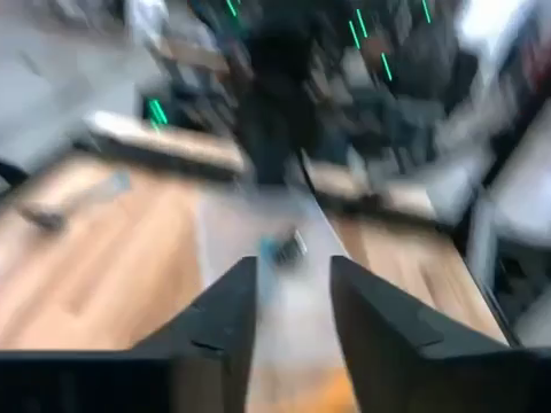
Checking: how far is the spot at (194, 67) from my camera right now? 161.8 cm
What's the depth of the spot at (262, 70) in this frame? 30.0 cm
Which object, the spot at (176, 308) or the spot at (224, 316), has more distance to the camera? the spot at (176, 308)
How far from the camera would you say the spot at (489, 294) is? 60.2 cm
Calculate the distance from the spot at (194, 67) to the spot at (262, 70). 145.1 cm
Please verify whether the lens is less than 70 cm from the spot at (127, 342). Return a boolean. true
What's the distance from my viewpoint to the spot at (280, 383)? 38.7 cm
